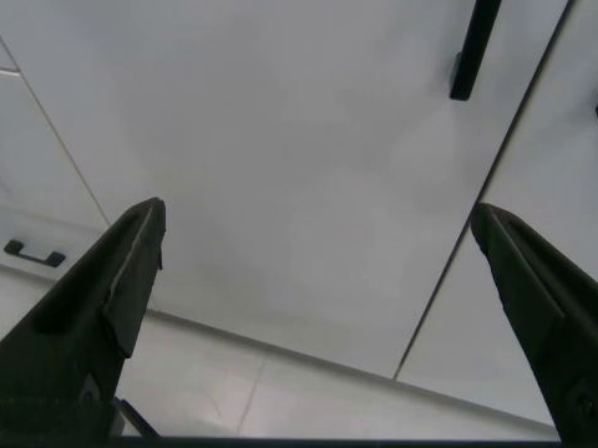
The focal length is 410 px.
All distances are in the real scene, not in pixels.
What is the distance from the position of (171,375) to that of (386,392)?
376 millimetres

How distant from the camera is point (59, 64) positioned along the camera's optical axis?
1.135 feet

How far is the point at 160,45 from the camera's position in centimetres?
29.5

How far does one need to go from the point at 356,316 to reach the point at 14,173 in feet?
1.48

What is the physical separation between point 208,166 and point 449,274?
24.2 cm

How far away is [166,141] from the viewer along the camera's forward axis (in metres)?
0.37

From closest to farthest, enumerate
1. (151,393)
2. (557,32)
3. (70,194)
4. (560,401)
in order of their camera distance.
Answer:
1. (560,401)
2. (557,32)
3. (70,194)
4. (151,393)

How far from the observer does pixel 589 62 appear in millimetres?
219

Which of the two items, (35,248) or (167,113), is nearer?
(167,113)

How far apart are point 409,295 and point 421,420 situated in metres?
0.34

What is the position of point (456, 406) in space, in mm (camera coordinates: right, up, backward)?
(255, -296, -665)

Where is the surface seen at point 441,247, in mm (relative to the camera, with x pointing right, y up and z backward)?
(122, -20, -352)

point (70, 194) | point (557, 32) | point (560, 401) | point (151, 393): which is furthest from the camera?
point (151, 393)

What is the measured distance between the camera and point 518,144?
0.27 metres

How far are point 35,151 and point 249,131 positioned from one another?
0.28m

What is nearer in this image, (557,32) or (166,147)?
(557,32)

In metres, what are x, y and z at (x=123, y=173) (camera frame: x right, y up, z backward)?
(-0.187, 0.054, -0.434)

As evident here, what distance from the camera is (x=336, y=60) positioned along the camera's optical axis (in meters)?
0.26

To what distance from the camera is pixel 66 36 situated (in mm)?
321

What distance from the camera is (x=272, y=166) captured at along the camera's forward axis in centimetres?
35.0

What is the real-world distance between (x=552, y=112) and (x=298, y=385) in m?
0.59

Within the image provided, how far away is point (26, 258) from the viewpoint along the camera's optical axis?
2.116 ft

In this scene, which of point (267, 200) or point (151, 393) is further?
point (151, 393)
